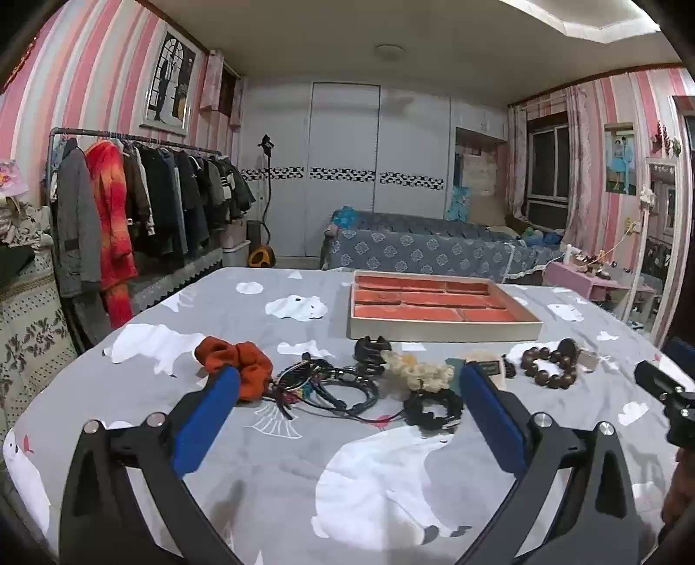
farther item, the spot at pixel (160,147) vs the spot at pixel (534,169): The spot at pixel (534,169)
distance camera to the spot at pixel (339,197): 3.48 m
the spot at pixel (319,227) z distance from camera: 3.59 m
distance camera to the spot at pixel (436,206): 3.50 m
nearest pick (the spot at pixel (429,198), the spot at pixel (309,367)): The spot at pixel (309,367)
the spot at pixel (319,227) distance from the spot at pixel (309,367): 3.44 m
